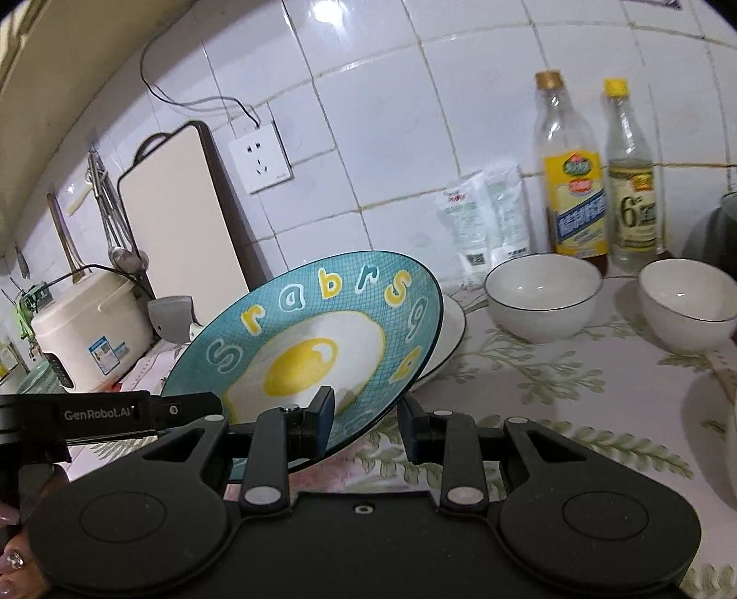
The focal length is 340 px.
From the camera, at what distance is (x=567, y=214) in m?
0.34

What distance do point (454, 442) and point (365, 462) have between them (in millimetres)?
199

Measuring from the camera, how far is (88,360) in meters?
0.50

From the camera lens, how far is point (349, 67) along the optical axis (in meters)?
0.36

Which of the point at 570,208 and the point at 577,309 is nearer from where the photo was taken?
the point at 577,309

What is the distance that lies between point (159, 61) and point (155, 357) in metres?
0.56

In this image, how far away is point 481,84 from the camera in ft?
1.09

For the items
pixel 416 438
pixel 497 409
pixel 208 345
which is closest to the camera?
pixel 416 438

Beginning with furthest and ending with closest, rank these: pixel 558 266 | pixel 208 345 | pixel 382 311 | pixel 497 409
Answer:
pixel 558 266 → pixel 497 409 → pixel 208 345 → pixel 382 311

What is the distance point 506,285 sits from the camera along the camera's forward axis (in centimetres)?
34.0

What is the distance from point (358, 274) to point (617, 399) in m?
0.23

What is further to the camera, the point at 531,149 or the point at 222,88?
the point at 222,88

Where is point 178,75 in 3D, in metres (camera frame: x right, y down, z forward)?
(-0.309, -0.415, 0.406)

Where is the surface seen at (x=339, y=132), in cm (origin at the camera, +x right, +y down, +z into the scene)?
(-3.1, -25.8, 41.8)

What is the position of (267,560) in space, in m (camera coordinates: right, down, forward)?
(-0.014, 0.037, 0.042)

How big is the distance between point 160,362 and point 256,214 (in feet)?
1.07

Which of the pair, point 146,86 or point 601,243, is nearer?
point 601,243

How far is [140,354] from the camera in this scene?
24.57 inches

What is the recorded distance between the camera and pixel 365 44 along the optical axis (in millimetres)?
339

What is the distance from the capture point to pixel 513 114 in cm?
34.3

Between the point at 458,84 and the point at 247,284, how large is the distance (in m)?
0.43

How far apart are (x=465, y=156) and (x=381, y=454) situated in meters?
0.37

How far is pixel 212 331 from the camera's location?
0.801 feet
